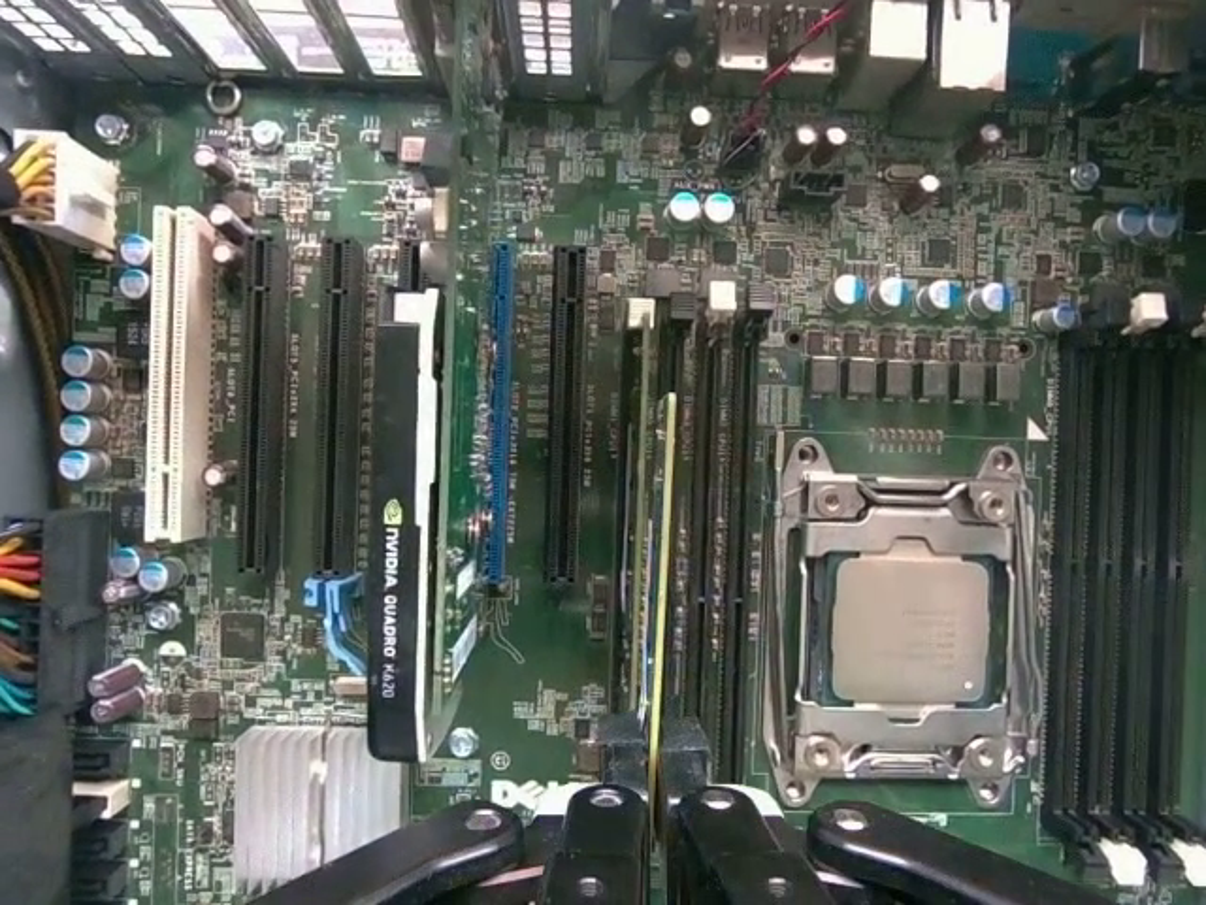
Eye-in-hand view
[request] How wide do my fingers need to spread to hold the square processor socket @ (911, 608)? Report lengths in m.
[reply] It's about 0.044 m across.
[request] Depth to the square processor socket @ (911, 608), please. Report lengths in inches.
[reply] That's 8.0 in.
